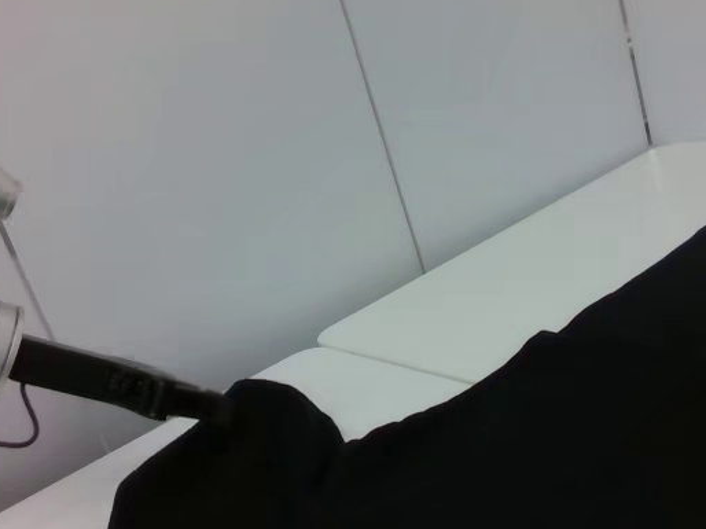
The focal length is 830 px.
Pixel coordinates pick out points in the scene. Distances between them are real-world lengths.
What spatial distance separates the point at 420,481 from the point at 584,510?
4.14 inches

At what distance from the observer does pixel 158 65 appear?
774 mm

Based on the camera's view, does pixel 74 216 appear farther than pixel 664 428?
Yes

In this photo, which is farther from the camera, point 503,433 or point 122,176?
point 122,176

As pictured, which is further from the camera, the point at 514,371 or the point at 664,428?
the point at 514,371

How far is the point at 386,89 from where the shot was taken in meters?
0.90

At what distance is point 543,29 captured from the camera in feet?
3.25

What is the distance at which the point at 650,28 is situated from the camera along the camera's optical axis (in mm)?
1029

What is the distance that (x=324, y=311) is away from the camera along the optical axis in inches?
35.21

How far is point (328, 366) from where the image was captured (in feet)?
2.48

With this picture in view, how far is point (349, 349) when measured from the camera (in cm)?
77.3

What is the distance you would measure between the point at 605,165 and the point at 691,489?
2.323 ft

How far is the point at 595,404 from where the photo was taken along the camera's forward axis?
1.746ft

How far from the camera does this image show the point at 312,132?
2.822ft

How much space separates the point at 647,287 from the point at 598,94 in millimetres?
450

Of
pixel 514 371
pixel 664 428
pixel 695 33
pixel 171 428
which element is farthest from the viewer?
pixel 695 33

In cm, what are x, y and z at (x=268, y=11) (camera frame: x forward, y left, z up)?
(81.9, 8.3, 24.8)

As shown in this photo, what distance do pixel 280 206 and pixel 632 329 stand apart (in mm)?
383

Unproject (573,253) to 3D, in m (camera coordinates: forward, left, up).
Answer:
(0.826, -0.219, 0.011)

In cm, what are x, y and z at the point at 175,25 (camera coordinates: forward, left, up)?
(77.7, 16.5, 22.2)

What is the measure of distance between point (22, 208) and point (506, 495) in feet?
1.62

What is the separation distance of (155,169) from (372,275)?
267 millimetres

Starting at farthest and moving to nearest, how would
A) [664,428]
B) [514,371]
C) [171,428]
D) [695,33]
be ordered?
[695,33] → [171,428] → [514,371] → [664,428]
